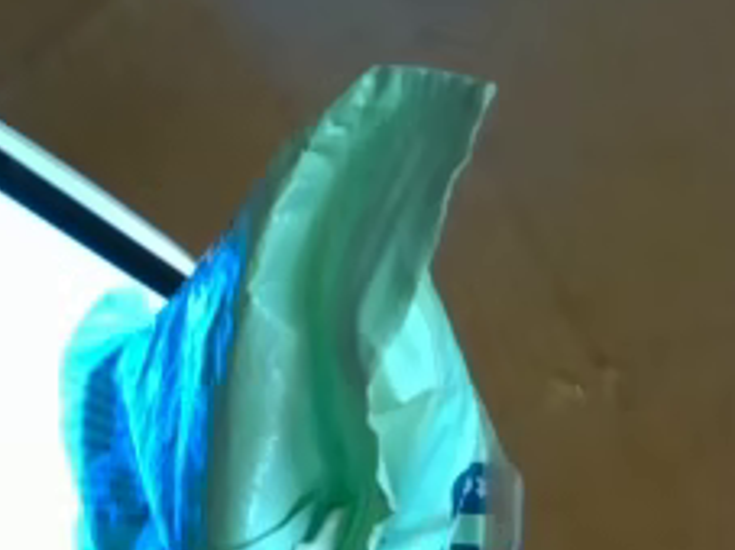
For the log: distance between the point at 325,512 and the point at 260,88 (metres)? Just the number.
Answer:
0.159
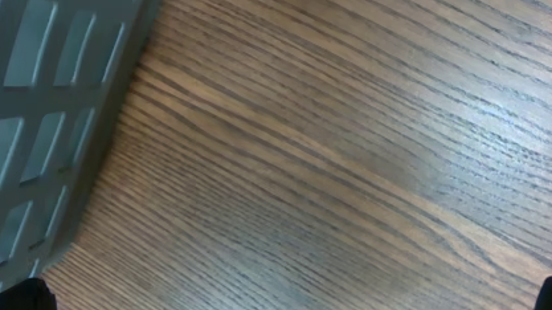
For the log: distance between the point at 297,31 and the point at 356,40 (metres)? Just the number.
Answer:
0.029
